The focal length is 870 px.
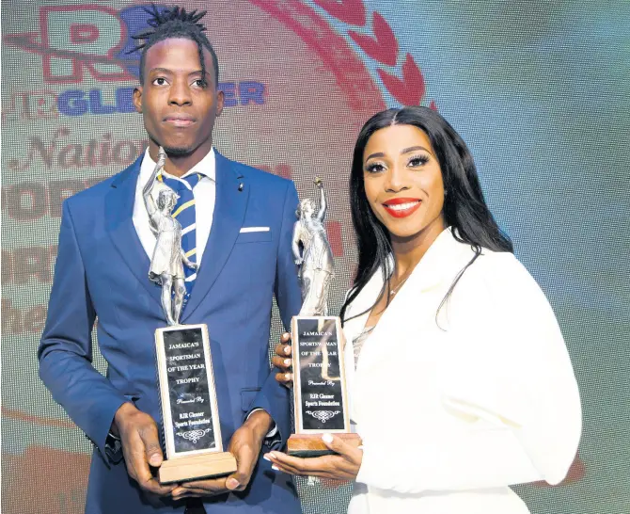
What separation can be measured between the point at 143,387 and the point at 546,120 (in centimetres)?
212

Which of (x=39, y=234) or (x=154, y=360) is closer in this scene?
(x=154, y=360)

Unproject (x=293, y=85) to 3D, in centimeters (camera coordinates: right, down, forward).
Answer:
(-9, -69, 352)

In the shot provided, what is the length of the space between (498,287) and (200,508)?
3.23 ft

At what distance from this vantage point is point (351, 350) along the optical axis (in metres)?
2.48

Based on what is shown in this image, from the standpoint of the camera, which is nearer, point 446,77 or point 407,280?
point 407,280

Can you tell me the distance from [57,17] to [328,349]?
1988 mm

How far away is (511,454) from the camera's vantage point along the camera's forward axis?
221cm

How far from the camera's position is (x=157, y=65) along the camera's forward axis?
248 cm

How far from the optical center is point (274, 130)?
3492 mm

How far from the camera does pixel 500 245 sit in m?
2.44

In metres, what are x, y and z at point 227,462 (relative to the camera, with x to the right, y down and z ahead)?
(-0.22, 0.50, 2.13)

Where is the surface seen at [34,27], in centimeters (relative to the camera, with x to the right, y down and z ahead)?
(-112, -91, 346)

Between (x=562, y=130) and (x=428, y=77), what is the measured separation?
61cm

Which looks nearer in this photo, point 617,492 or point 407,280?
point 407,280

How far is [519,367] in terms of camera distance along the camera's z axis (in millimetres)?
2178

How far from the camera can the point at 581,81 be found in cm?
367

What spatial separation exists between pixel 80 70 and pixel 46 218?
0.61 metres

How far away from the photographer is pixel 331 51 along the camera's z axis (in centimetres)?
354

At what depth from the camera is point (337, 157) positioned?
11.6ft

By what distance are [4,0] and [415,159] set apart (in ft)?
6.45
